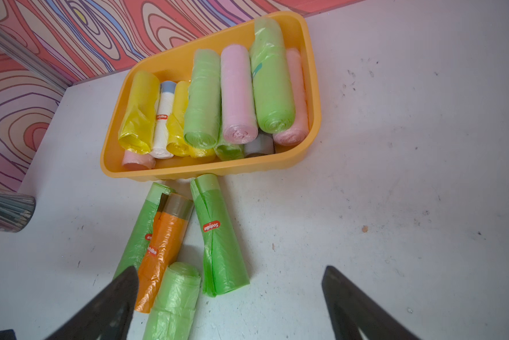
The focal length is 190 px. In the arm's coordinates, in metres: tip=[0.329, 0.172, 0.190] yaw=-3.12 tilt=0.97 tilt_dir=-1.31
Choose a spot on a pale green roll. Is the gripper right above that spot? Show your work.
Pale green roll: at (274, 101)
Going straight down, the gripper lands at: (276, 274)
Offset right in the image ≈ 0.028 m
Offset up in the image ≈ 0.173 m
Image right, in the arm's axes = (cos(yaw), sin(yaw)) = (cos(-3.12), sin(-3.12)) = (-1.000, -0.022)
Image up, in the arm's axes = (-sin(yaw), cos(yaw)) = (0.022, -1.000)
Move = offset right · image right + offset up · image up = 0.028 · (-1.000, -0.022) + 0.173 · (0.022, -1.000) = (-0.024, -0.174) m
Target = tip + move = (0.329, 0.172) + (-0.024, -0.174) = (0.305, -0.002) m
Distance to move = √((-0.024)² + (-0.174)²) = 0.176 m
Lined up (within 0.02 m)? 0.176 ≥ 0.02, so no
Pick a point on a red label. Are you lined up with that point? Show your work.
Red label: at (213, 225)
Going straight down, the gripper lands at: (276, 274)
Offset right in the image ≈ -0.072 m
Offset up in the image ≈ 0.053 m
Image right, in the arm's axes = (cos(yaw), sin(yaw)) = (cos(-3.12), sin(-3.12)) = (-1.000, -0.022)
Image up, in the arm's axes = (-sin(yaw), cos(yaw)) = (0.022, -1.000)
Move = offset right · image right + offset up · image up = -0.072 · (-1.000, -0.022) + 0.053 · (0.022, -1.000) = (0.073, -0.051) m
Target = tip + move = (0.329, 0.172) + (0.073, -0.051) = (0.402, 0.121) m
Distance to move = √(0.073² + (-0.051)²) = 0.089 m
Lined up (within 0.02 m)? 0.089 ≥ 0.02, so no
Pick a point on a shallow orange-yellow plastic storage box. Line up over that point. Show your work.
Shallow orange-yellow plastic storage box: at (170, 64)
Going straight down, the gripper lands at: (276, 274)
Offset right in the image ≈ -0.173 m
Offset up in the image ≈ 0.362 m
Image right, in the arm's axes = (cos(yaw), sin(yaw)) = (cos(-3.12), sin(-3.12)) = (-1.000, -0.022)
Image up, in the arm's axes = (-sin(yaw), cos(yaw)) = (0.022, -1.000)
Move = offset right · image right + offset up · image up = -0.173 · (-1.000, -0.022) + 0.362 · (0.022, -1.000) = (0.181, -0.358) m
Target = tip + move = (0.329, 0.172) + (0.181, -0.358) = (0.510, -0.186) m
Distance to move = √(0.181² + (-0.358)²) = 0.401 m
Lined up to begin with (within 0.02 m)? 0.401 ≥ 0.02, so no
